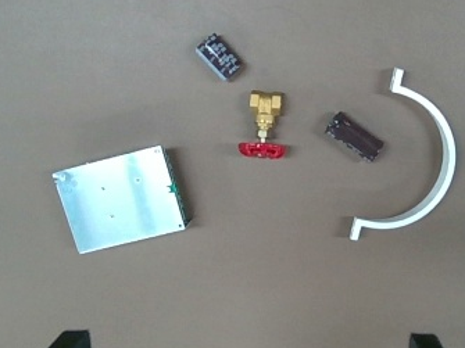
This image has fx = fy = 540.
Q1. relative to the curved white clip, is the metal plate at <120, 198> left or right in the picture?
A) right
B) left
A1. B

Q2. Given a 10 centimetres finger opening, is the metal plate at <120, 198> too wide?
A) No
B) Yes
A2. B

